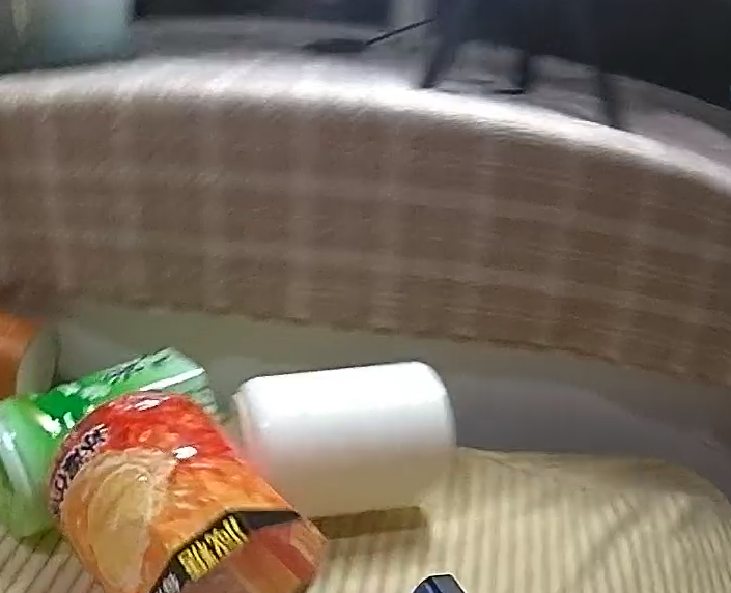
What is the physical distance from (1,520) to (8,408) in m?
0.063

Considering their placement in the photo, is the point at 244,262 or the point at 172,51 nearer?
the point at 244,262

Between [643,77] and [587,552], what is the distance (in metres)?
0.983

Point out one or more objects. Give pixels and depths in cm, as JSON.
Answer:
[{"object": "white cup", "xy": [347, 434], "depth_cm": 27.8}, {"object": "green cup", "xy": [47, 450], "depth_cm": 24.5}, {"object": "red-orange printed cup", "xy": [187, 528], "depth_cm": 19.6}]

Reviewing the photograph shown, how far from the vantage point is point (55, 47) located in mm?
392

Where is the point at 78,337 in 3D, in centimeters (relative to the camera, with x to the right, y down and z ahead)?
(-17.9, 2.3, 37.2)

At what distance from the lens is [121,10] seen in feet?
1.416

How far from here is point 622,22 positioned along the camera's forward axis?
3.247 feet

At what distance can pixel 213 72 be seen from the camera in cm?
36.8

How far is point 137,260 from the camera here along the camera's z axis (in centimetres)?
35.0

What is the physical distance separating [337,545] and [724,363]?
0.885 ft

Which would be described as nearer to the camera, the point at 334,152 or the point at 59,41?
the point at 334,152

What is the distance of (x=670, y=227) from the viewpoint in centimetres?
33.3

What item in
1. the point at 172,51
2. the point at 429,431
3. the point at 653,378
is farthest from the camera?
the point at 172,51

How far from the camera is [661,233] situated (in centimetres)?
33.5

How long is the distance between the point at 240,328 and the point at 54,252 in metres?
0.121

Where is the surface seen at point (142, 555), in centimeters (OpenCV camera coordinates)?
(-7.3, 8.6, 19.1)

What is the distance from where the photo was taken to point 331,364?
375 millimetres
